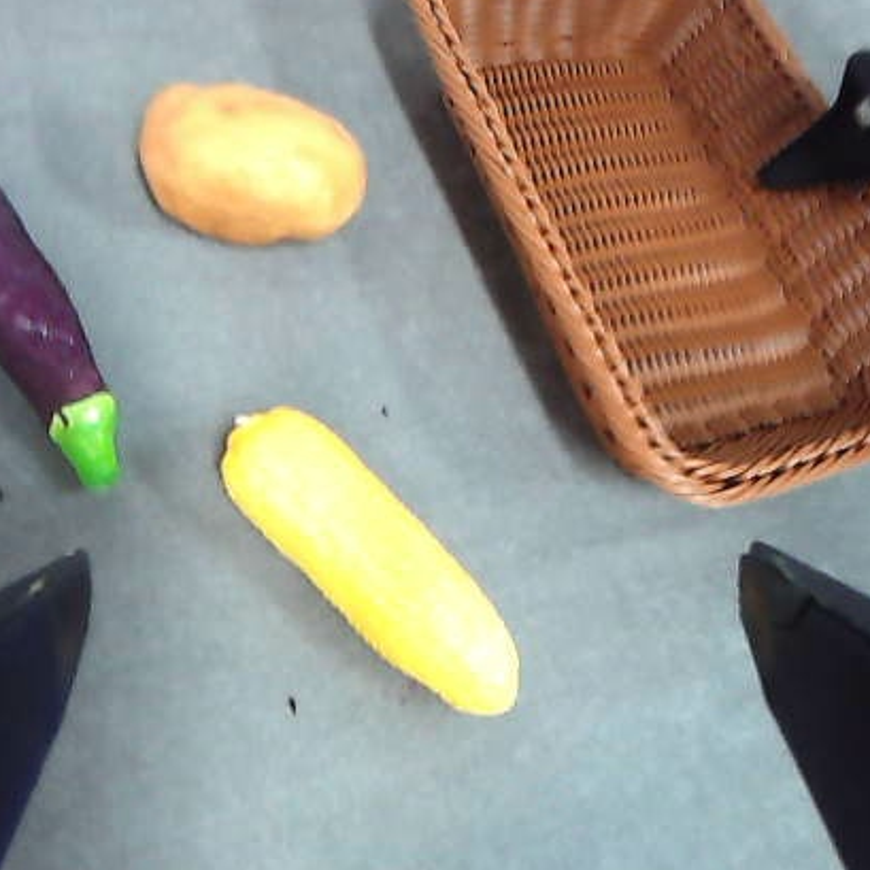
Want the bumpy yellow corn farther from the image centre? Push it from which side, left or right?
right
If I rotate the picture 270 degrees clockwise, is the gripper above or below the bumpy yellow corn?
above
